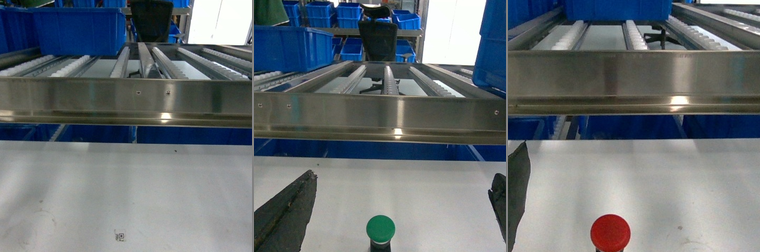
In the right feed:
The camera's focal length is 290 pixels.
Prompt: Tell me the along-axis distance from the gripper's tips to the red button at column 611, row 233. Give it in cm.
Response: 9.1

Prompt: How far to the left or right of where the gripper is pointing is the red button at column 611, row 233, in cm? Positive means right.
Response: -1.6

